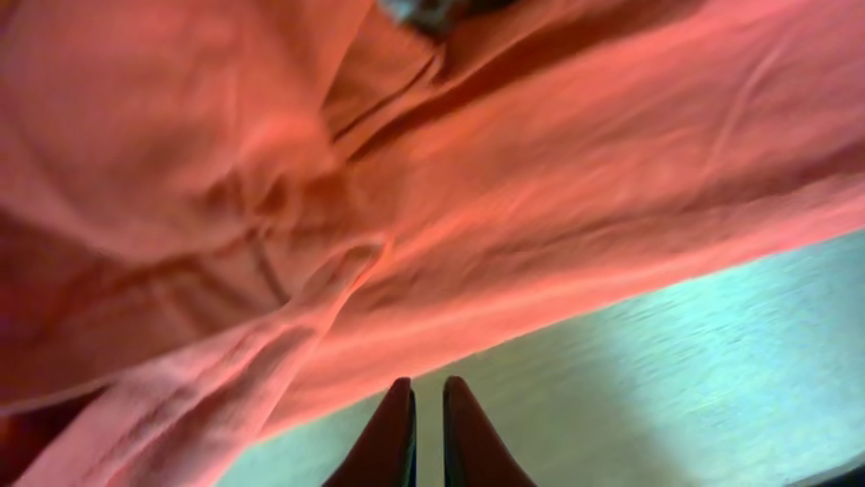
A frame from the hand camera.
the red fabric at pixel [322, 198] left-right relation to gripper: Left.
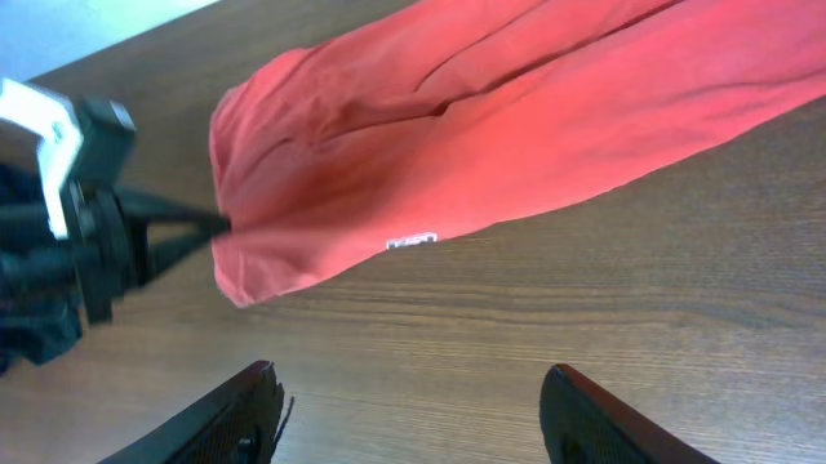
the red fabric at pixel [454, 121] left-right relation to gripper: Right.
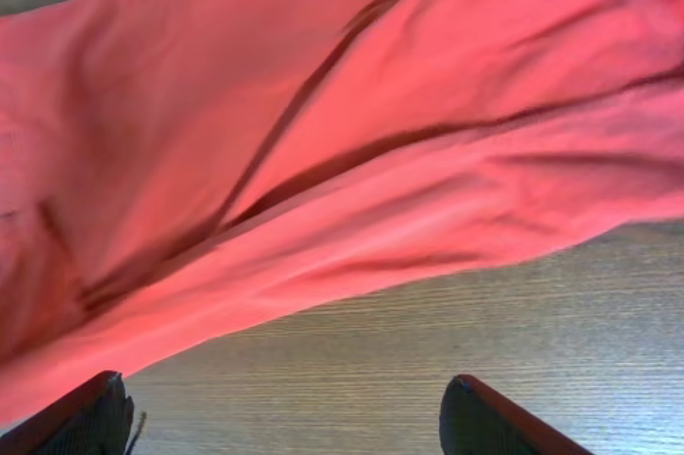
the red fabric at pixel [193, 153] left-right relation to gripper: Left.
